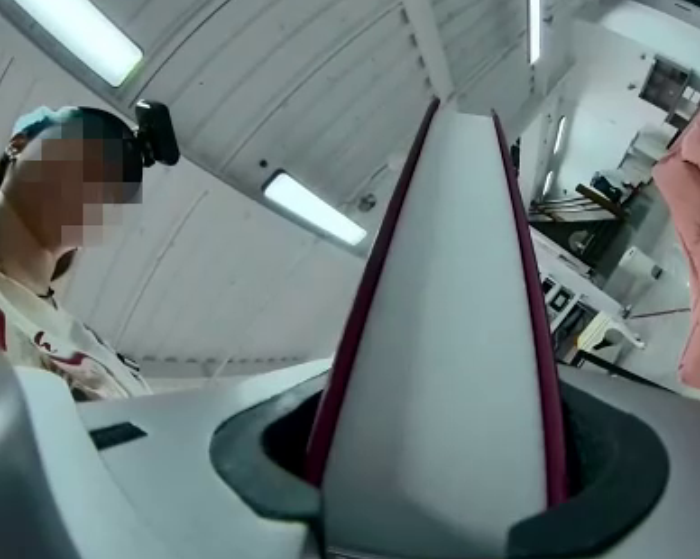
Along the camera's viewing axis, point <589, 112> is 3.0 meters out.
In this image, the depth of point <323, 141> is roughly 2.2 meters.
From the look of it, point <336, 213> is 2.3 meters from the camera.
A string stretched from point <336, 213> to point <323, 141> would measure 0.6 meters.
Along the camera's viewing axis, point <385, 11> is 1.5 meters out.
Measured from the camera, the farther of point <646, 164> and point <607, 155> is point <607, 155>.
Measured from the camera, point <235, 240> is 2.3 meters away.
